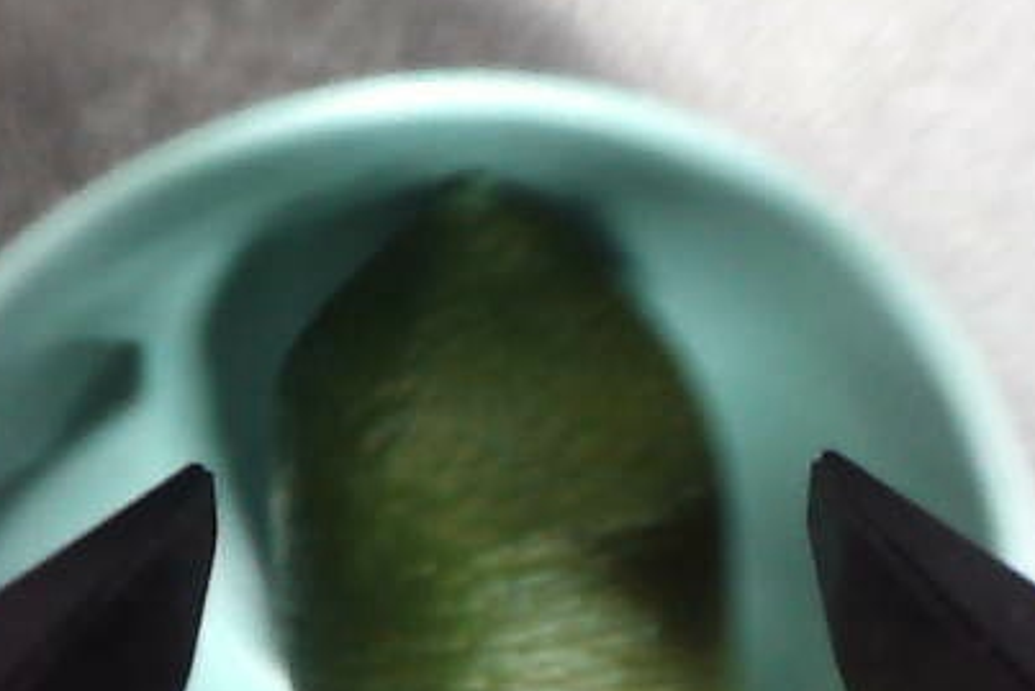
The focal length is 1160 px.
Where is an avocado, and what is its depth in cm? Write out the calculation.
Location: (499, 548)
Opposite edges: (286, 514), (717, 498)
Apparent span = sqrt((717 - 286)**2 + (514 - 498)**2) = 431 px
True span ~ 4.6 cm
Distance from the camera = focal length * true span / apparent span = 1160 * 4.6 / 431 = 12.4 cm
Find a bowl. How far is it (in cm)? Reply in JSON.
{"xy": [833, 263], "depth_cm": 12.5}
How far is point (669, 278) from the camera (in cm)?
14.3
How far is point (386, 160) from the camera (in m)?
0.125
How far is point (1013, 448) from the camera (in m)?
0.184
